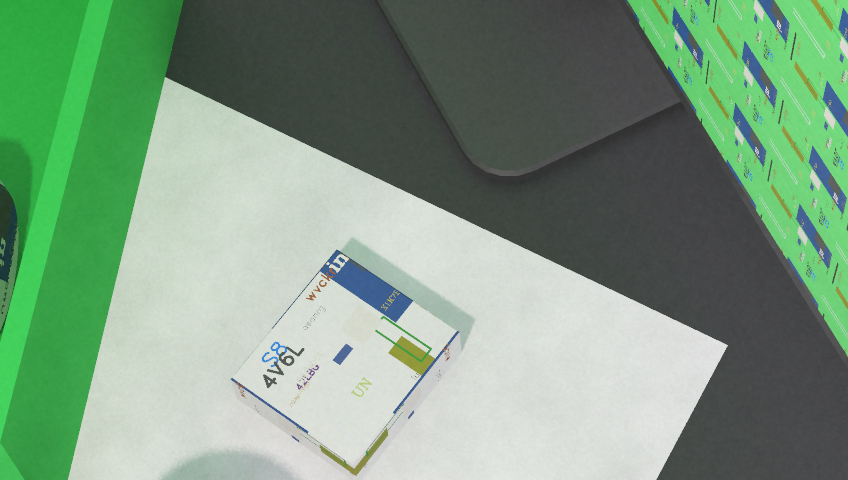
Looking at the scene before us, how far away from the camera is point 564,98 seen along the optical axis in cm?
115.0

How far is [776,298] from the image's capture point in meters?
1.110

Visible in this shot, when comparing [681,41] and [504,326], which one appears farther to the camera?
[504,326]

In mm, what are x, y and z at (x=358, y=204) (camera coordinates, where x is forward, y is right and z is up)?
(1142, -32, 18)

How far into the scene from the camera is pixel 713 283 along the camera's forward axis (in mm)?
1115

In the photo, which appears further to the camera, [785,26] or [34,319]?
[34,319]

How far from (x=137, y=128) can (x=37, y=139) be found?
61mm

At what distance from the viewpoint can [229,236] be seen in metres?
1.138

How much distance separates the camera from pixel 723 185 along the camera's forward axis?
1.136 m

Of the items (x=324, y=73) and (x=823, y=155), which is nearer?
(x=823, y=155)

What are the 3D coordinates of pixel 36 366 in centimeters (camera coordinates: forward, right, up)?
(101.2, -17.0, -5.6)

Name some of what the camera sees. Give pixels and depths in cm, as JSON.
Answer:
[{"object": "box", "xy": [347, 365], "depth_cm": 107.6}]

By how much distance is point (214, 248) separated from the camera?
1136 mm

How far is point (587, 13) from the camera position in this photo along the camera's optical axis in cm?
116.9

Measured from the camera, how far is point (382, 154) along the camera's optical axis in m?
1.153

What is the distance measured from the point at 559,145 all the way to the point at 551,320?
0.296 feet

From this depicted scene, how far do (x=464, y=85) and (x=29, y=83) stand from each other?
223 mm

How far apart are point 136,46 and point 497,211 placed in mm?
194
